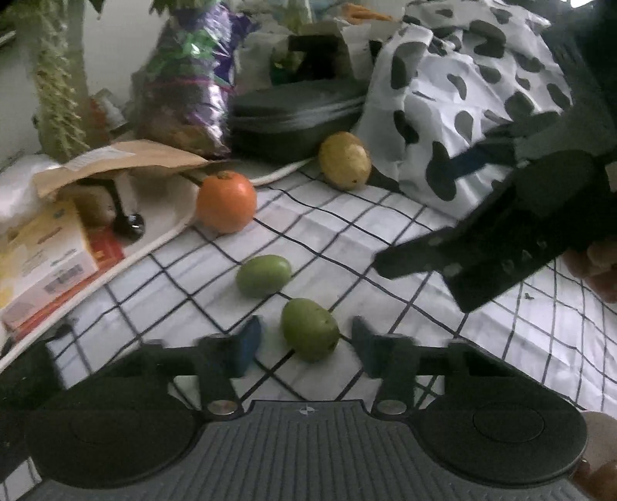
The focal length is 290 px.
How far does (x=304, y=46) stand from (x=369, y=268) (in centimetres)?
39.6

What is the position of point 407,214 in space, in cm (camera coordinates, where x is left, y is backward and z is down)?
(-9.7, -26.2, -4.0)

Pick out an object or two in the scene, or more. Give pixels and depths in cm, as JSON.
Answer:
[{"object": "yellow fruit", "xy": [345, 160], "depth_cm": 26.6}, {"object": "checked cloth", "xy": [386, 216], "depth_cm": 25.7}]

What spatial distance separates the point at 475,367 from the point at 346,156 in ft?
0.763

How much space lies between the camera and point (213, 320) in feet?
0.582

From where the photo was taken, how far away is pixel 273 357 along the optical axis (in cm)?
16.0

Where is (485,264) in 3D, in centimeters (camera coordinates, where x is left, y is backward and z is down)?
(-7.7, -10.6, 0.4)

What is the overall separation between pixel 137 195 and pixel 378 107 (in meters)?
0.282

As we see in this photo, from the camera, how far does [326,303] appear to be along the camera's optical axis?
0.189 metres

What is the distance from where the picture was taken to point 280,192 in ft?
0.930

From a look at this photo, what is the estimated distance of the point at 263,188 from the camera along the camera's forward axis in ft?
0.944

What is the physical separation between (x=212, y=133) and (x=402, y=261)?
0.779 feet

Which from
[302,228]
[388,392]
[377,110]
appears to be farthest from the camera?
[377,110]

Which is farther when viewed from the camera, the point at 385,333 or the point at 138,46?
the point at 138,46

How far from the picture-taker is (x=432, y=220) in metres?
0.256

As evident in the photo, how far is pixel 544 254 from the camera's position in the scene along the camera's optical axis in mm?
89

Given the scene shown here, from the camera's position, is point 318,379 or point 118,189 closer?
point 318,379

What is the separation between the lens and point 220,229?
0.745ft
